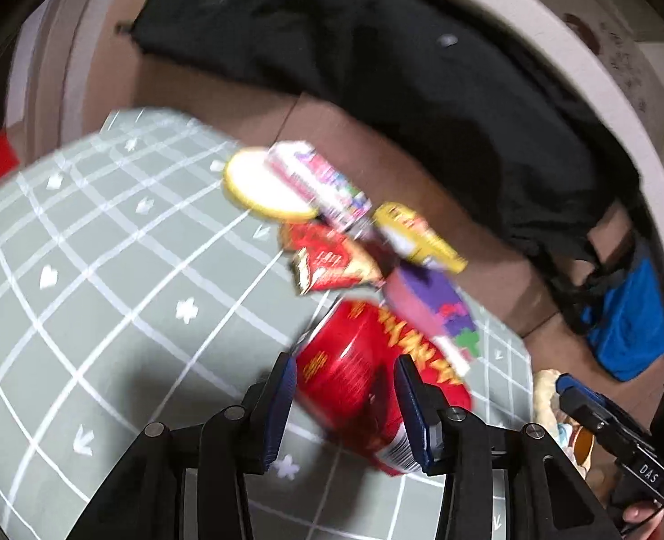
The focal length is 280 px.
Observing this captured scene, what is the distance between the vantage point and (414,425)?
7.5cm

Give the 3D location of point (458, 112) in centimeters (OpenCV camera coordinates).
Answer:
(10.6, -13.8, 19.4)

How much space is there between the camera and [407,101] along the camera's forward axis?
0.21 meters

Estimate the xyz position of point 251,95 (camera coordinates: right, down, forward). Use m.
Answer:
(-0.097, -0.209, 0.274)

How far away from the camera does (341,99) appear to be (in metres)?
0.25

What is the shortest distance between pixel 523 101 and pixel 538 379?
369 mm

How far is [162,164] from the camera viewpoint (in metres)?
0.22

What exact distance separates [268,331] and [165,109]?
355 millimetres

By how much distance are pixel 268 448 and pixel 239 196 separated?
0.21 m

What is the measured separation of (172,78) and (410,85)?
326mm

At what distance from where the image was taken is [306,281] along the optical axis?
0.20 meters

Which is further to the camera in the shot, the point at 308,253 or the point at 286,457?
the point at 308,253

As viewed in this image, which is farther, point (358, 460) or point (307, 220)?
point (307, 220)

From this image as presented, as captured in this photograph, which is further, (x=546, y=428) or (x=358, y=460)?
(x=546, y=428)

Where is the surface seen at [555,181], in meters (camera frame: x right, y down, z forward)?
(0.219, -0.092, 0.197)

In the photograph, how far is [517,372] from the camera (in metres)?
0.28

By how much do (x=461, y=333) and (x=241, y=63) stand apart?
346 millimetres

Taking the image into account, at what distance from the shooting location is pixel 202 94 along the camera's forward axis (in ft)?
0.93

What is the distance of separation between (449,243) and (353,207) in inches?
5.16

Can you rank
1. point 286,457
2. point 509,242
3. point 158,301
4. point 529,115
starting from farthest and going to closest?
point 509,242, point 529,115, point 158,301, point 286,457

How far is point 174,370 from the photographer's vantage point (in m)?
0.12

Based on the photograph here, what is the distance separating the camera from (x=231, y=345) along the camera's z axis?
15.0cm

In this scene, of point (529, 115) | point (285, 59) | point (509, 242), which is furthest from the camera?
point (509, 242)
